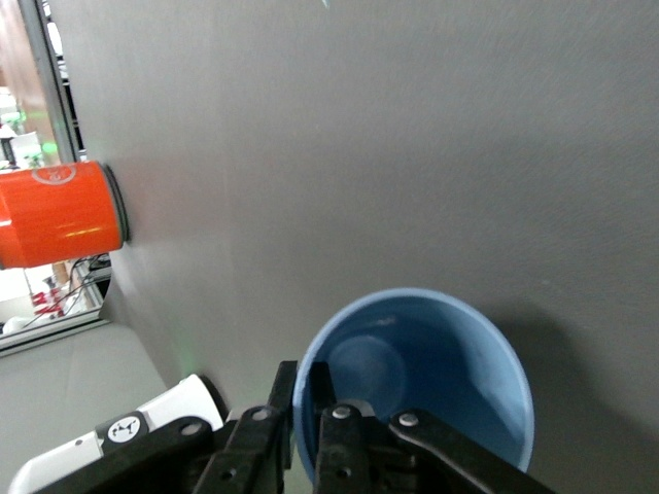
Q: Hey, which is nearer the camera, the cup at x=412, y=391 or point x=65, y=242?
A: The closer one is the cup at x=412, y=391.
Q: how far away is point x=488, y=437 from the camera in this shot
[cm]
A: It's about 15.2 centimeters away.
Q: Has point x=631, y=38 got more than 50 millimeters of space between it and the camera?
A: Yes
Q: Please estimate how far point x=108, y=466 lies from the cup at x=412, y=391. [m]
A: ~0.138 meters
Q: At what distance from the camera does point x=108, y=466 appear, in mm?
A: Its depth is about 95 millimeters.
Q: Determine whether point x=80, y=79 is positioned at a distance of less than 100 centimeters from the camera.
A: Yes
